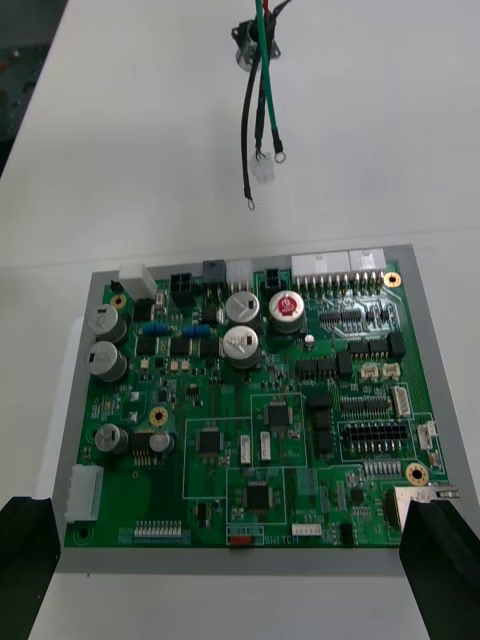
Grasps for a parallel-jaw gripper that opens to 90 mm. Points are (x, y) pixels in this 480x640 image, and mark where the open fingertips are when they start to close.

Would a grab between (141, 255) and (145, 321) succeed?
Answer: Yes

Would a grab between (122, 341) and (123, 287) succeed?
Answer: No

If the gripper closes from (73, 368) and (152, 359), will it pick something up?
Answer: Yes

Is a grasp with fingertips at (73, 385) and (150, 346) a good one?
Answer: Yes

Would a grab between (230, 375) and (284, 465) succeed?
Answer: No

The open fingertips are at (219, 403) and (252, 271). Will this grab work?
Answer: No

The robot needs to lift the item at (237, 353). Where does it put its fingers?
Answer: [[242, 276], [250, 399]]

